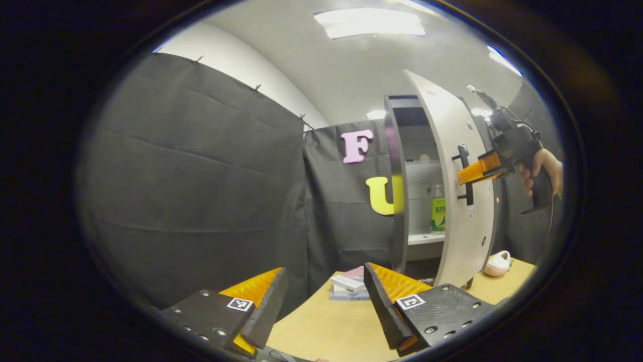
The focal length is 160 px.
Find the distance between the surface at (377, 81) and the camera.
about 212.1 centimetres
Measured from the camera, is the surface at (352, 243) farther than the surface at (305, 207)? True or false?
false
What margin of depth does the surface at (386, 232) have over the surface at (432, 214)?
about 50.3 centimetres
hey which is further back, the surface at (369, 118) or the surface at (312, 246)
the surface at (369, 118)
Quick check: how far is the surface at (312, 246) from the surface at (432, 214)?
about 92.9 centimetres
